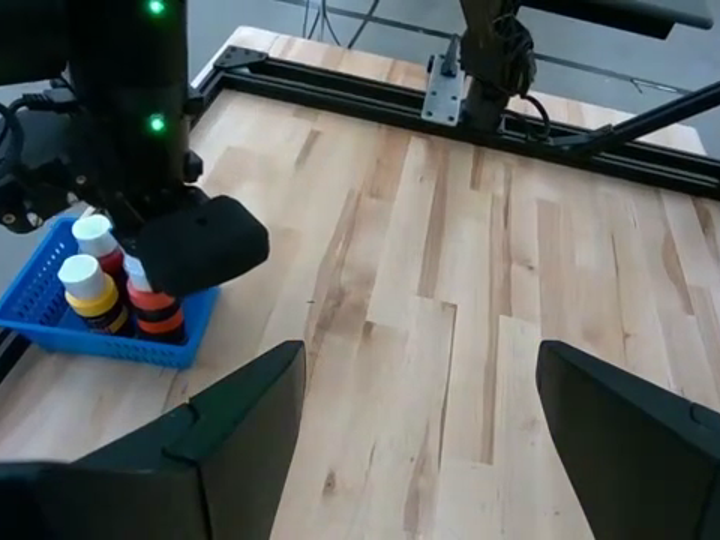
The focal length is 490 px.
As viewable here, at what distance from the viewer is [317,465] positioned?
1.256 feet

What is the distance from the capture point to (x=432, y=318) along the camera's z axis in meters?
0.479

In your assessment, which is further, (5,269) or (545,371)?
(5,269)

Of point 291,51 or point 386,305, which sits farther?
point 291,51

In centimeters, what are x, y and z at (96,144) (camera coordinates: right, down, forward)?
(-13.6, -6.5, 25.7)

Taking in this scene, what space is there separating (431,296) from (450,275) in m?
0.038

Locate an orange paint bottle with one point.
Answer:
(161, 306)

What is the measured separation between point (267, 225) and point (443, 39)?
245.5cm

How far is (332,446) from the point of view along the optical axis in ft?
1.290

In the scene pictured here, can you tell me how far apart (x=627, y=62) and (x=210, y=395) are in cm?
322.1

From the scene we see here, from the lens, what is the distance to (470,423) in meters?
0.415

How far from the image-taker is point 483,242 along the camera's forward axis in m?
0.551

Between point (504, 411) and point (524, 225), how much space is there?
0.802 feet

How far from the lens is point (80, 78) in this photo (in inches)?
9.37

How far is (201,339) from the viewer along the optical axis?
44.1 cm

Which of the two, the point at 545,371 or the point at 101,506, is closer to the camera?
the point at 101,506

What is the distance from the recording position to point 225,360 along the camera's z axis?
43.1cm

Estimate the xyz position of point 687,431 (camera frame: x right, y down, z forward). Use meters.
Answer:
(0.044, 0.022, 0.063)
